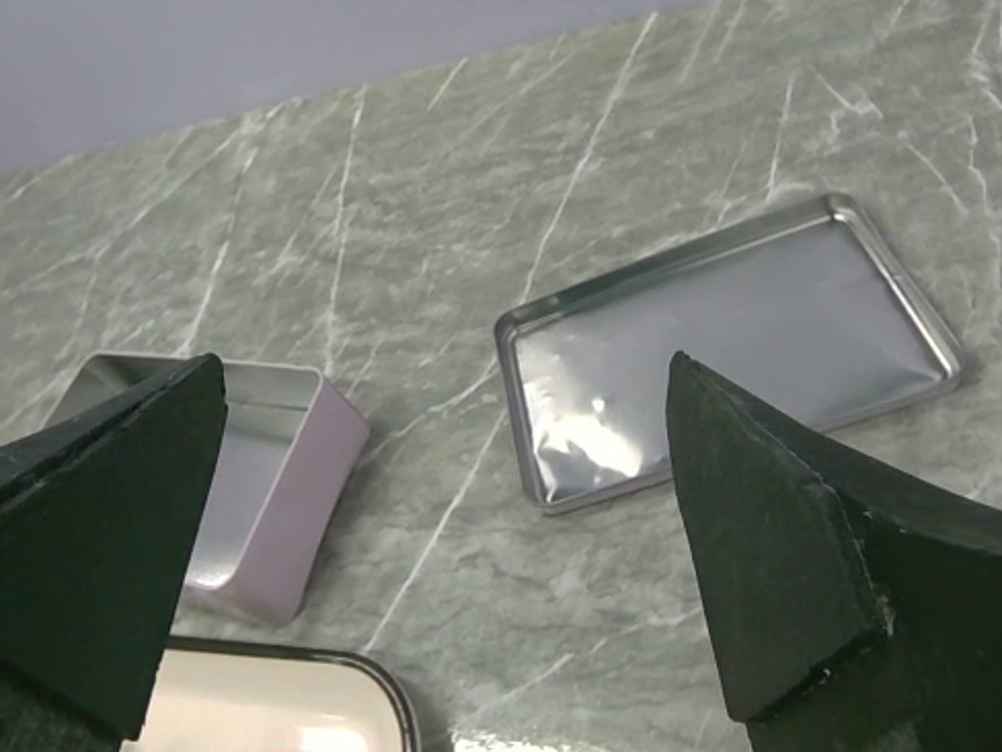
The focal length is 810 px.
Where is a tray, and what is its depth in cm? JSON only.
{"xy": [793, 301], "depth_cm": 38.3}
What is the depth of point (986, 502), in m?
0.296
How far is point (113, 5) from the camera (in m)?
0.677
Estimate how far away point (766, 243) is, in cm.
41.2
